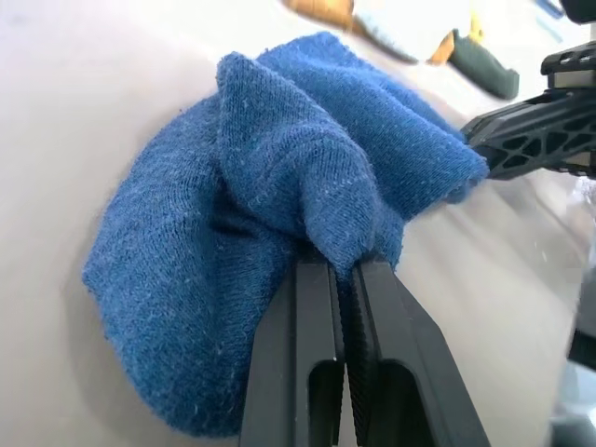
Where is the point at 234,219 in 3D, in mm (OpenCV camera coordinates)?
(-17, -1, 97)

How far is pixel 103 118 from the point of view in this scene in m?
0.11

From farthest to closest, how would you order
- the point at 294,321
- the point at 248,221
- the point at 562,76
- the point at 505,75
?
the point at 505,75, the point at 562,76, the point at 248,221, the point at 294,321

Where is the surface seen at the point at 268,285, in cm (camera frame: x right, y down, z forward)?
(-0.7, 1.4, 8.7)

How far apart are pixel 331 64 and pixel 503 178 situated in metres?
0.09

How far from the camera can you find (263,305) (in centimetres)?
8.3

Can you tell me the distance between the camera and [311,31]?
201 mm

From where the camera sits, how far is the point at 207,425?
0.225 feet

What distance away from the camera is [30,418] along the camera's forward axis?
0.07m

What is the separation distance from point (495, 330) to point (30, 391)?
13.7 cm

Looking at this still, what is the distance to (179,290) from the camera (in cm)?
7.4

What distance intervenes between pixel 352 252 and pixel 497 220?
4.77 inches

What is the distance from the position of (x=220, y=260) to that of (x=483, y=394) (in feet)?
0.30

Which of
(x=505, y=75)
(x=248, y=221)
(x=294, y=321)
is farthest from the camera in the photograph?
(x=505, y=75)

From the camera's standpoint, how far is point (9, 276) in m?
0.08

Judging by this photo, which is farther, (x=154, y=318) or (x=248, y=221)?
(x=248, y=221)

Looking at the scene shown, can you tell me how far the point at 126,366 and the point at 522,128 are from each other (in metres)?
0.17

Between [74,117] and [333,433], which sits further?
[74,117]

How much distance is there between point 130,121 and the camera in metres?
0.11

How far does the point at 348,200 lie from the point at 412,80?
6.19 inches

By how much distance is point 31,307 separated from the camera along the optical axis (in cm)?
7.6

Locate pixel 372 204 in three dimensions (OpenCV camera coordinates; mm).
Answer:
(18, -5, 88)

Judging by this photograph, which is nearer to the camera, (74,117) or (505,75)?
(74,117)
